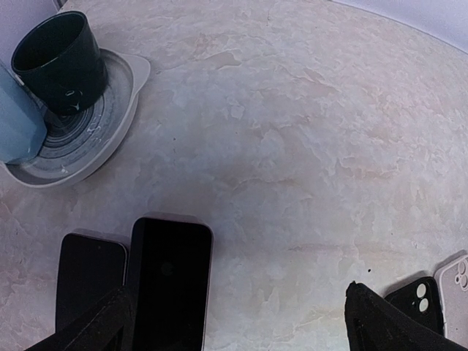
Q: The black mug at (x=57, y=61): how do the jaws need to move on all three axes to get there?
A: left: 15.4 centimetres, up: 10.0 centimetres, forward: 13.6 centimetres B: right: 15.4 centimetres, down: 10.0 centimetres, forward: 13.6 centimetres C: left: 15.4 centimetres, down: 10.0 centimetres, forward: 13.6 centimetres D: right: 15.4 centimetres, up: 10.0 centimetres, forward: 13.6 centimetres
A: A: left: 15.4 centimetres, up: 10.0 centimetres, forward: 13.6 centimetres
